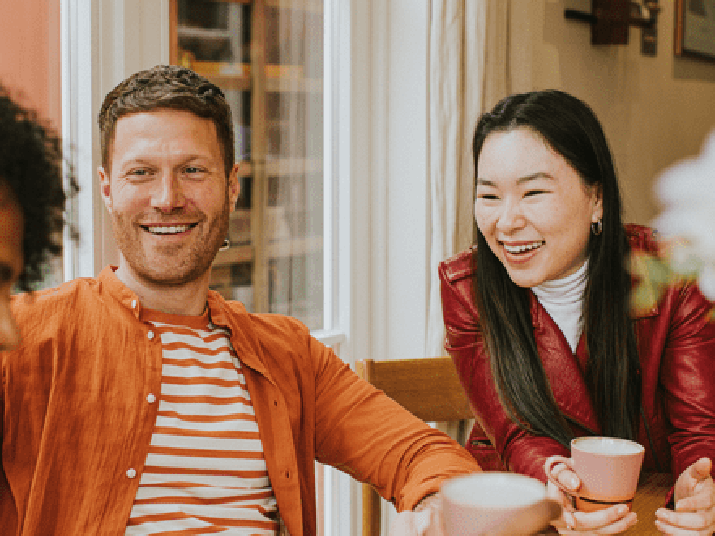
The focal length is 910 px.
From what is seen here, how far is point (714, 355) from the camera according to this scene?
1.50m

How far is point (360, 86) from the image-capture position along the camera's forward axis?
2.38m

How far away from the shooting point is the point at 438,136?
2.24 m

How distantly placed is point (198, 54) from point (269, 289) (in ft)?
1.94

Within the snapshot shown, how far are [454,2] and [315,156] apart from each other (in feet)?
1.70

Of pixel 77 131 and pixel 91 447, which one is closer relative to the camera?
pixel 91 447

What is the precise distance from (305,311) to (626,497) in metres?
1.36

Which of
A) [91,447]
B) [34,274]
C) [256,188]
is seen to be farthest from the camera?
[256,188]

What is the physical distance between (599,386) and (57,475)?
87 cm

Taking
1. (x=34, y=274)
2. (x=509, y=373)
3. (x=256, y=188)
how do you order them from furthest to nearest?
(x=256, y=188) > (x=509, y=373) > (x=34, y=274)

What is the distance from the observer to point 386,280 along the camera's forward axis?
246cm

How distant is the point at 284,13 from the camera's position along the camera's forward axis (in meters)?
2.21

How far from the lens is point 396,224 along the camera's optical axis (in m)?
2.43

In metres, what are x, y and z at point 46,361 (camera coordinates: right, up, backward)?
(-0.43, -0.13, -1.26)

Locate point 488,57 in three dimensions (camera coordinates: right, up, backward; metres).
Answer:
(0.33, 0.53, -2.27)

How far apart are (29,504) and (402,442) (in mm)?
536

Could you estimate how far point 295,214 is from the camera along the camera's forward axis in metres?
2.30

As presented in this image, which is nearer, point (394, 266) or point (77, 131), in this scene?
point (77, 131)

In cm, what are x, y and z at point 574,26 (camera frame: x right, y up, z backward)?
(71, 79, -296)

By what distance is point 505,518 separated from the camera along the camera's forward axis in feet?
2.15

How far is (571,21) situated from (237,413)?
207 cm

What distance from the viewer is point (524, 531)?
2.10ft

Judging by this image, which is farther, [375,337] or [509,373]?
[375,337]
